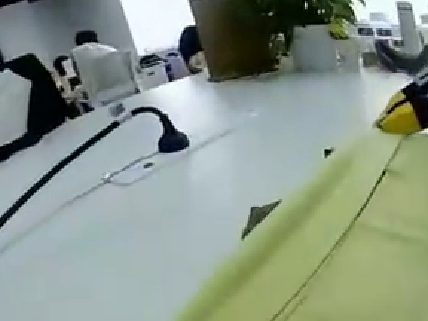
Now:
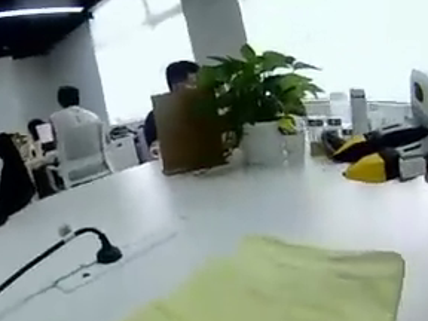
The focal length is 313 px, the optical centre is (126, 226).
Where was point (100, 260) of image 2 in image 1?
[162, 150]
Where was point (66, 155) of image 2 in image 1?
[95, 86]
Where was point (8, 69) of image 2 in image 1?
[25, 12]
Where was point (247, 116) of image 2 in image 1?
[294, 21]
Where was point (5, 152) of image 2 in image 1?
[32, 72]
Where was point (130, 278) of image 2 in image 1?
[202, 167]
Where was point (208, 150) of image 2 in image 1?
[256, 57]
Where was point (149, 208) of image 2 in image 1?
[205, 106]
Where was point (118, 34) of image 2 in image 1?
out of view
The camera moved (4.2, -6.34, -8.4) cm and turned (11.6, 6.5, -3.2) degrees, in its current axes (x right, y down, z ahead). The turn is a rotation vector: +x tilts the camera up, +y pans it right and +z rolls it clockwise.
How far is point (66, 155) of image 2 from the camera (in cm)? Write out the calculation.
In image 1: (95, 86)
Lens distortion: too large to triangulate
Estimated depth ≈ 262.0 cm
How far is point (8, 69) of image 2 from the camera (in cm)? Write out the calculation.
In image 1: (25, 12)
Lens distortion: too large to triangulate
Estimated depth ≈ 451.1 cm
